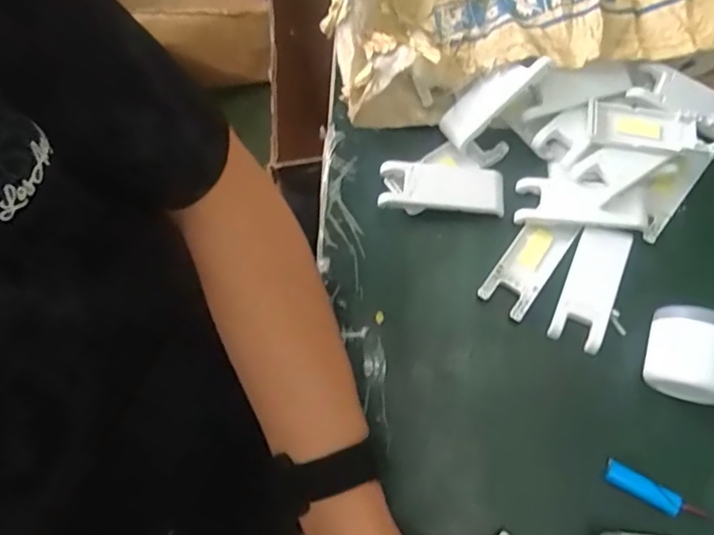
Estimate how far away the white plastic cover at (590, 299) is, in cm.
42.8
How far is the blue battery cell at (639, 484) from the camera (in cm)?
38.2
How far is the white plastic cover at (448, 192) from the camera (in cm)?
46.3
